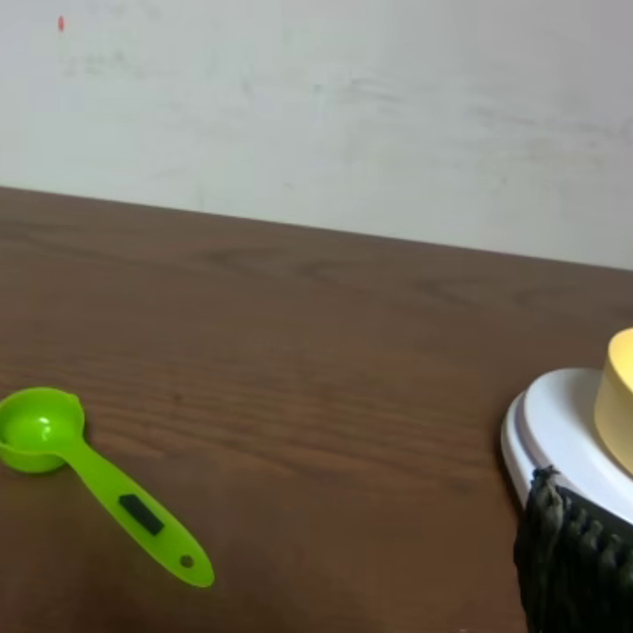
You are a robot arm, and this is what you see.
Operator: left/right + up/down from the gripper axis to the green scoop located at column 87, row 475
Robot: 83 mm left, 121 mm down
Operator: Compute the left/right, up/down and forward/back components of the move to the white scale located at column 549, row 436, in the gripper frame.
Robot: 163 mm right, 127 mm down, 184 mm forward
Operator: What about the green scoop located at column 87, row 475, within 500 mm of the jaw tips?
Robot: Yes
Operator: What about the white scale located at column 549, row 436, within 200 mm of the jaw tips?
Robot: No
